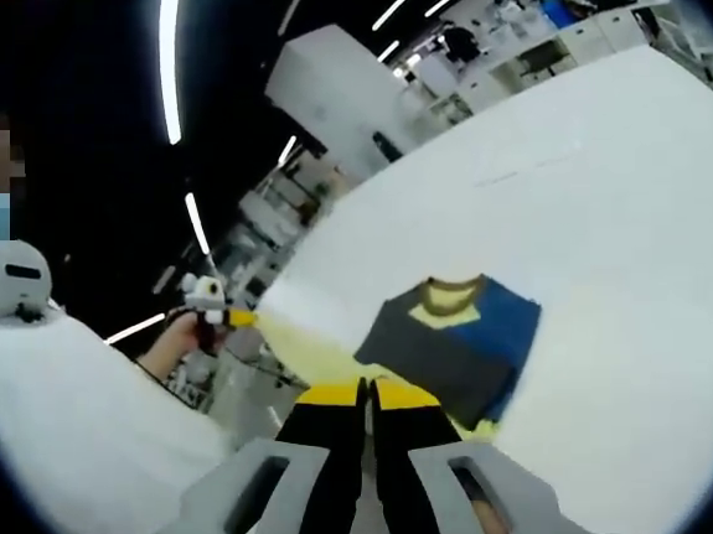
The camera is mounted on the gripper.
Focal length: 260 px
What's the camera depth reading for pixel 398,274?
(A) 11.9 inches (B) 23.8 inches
B
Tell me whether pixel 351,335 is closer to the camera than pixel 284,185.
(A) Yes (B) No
A
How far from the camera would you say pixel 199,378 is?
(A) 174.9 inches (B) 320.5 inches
A
